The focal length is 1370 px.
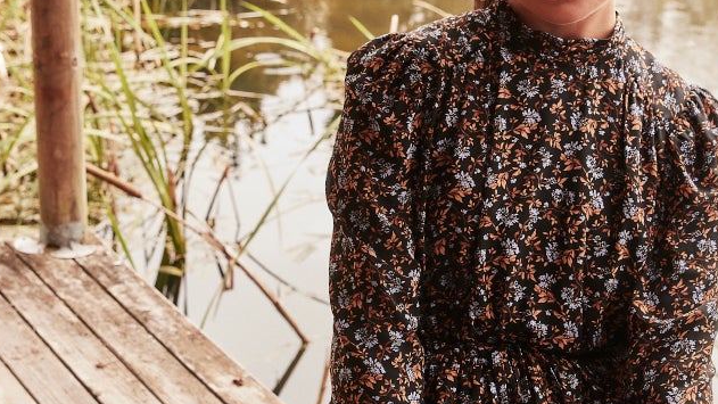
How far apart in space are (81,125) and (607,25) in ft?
5.54

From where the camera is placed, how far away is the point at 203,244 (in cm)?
375

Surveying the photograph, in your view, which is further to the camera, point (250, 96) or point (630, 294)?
point (250, 96)

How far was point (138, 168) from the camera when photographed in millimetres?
4115

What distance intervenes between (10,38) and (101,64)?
36cm

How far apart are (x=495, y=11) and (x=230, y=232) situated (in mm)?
2502

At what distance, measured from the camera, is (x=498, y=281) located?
4.49ft

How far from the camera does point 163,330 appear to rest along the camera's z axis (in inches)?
104

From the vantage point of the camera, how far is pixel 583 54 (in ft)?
4.55

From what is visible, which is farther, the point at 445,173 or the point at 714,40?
the point at 714,40

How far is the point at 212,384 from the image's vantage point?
2.45m

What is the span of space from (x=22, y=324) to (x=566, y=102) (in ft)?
5.19

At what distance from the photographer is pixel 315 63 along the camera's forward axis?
4913mm

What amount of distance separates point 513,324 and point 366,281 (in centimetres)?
16

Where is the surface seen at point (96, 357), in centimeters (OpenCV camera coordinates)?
(-49, 29, 254)

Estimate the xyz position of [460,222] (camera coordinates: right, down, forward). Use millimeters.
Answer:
(101, 20, 1361)

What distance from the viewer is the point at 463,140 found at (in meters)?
1.36

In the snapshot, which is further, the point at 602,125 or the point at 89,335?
the point at 89,335

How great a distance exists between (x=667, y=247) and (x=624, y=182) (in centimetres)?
8

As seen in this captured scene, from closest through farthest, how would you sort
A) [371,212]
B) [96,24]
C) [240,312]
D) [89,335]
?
[371,212]
[89,335]
[240,312]
[96,24]

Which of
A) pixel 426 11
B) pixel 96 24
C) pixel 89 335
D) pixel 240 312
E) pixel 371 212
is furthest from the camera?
pixel 426 11

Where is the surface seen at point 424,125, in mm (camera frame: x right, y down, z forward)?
(66, -77, 1380)

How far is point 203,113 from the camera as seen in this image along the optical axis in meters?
4.48
